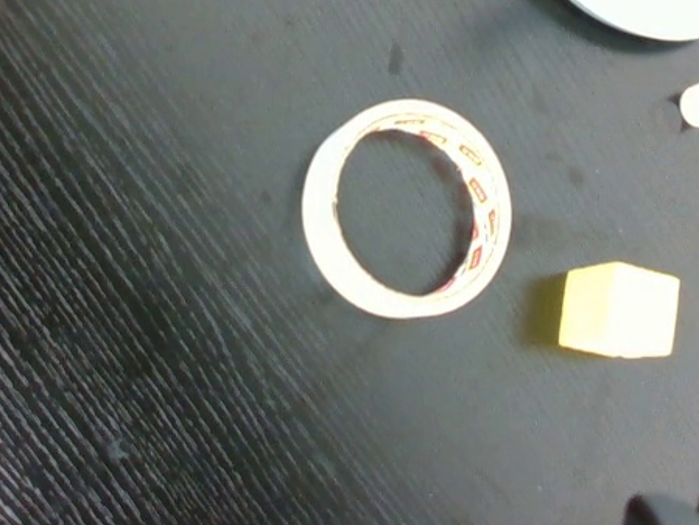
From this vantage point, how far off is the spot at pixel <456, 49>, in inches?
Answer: It's about 18.9 in away.
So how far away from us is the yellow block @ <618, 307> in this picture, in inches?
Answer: The depth is 17.9 in.
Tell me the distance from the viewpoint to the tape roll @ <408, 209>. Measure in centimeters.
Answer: Approximately 45.9 cm.
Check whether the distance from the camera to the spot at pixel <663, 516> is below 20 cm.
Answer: yes
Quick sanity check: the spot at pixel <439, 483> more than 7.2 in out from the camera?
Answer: yes
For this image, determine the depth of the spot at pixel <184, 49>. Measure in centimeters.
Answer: It's roughly 41.8 cm from the lens.
